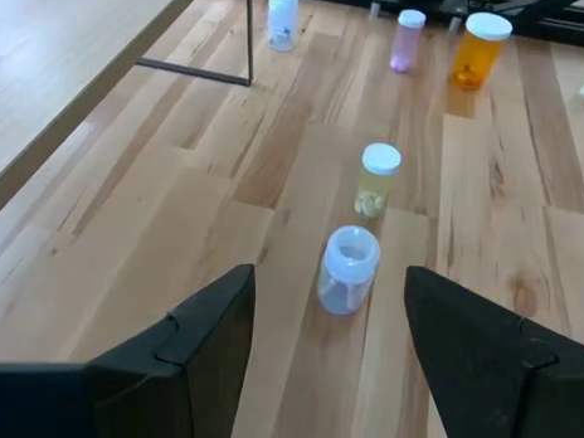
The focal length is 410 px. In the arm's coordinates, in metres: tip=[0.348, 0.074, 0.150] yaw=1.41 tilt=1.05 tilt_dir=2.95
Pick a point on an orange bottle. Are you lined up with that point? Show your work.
Orange bottle: at (490, 28)
Going straight down, the gripper lands at: (305, 430)
Error right in the image ≈ 0.187 m
Error up in the image ≈ 0.357 m
Image right, in the arm's axes = (cos(yaw), sin(yaw)) = (cos(1.41), sin(1.41)) = (0.160, 0.987)
Image up, in the arm's axes = (-sin(yaw), cos(yaw)) = (-0.987, 0.160)
Move = error right × image right + error up × image up = 0.187 × (0.160, 0.987) + 0.357 × (-0.987, 0.160) = (-0.322, 0.242) m
New position = tip + move = (0.348, 0.074) + (-0.322, 0.242) = (0.026, 0.316) m
Length of the move = √((-0.322)² + 0.242²) = 0.403 m
Lined up (within 0.02 m)? 0.403 ≥ 0.02, so no
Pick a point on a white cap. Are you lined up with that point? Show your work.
White cap: at (380, 155)
Going straight down, the gripper lands at: (305, 430)
Error right in the image ≈ 0.051 m
Error up in the image ≈ 0.165 m
Image right, in the arm's axes = (cos(yaw), sin(yaw)) = (cos(1.41), sin(1.41)) = (0.160, 0.987)
Image up, in the arm's axes = (-sin(yaw), cos(yaw)) = (-0.987, 0.160)
Move = error right × image right + error up × image up = 0.051 × (0.160, 0.987) + 0.165 × (-0.987, 0.160) = (-0.155, 0.077) m
New position = tip + move = (0.348, 0.074) + (-0.155, 0.077) = (0.193, 0.151) m
Length of the move = √((-0.155)² + 0.077²) = 0.173 m
Lined up (within 0.02 m)? 0.173 ≥ 0.02, so no
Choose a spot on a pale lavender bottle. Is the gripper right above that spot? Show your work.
Pale lavender bottle: at (412, 16)
Going straight down, the gripper lands at: (305, 430)
Error right in the image ≈ 0.111 m
Error up in the image ≈ 0.381 m
Image right, in the arm's axes = (cos(yaw), sin(yaw)) = (cos(1.41), sin(1.41)) = (0.160, 0.987)
Image up, in the arm's axes = (-sin(yaw), cos(yaw)) = (-0.987, 0.160)
Move = error right × image right + error up × image up = 0.111 × (0.160, 0.987) + 0.381 × (-0.987, 0.160) = (-0.358, 0.171) m
New position = tip + move = (0.348, 0.074) + (-0.358, 0.171) = (-0.010, 0.245) m
Length of the move = √((-0.358)² + 0.171²) = 0.397 m
Lined up (within 0.02 m)? 0.397 ≥ 0.02, so no
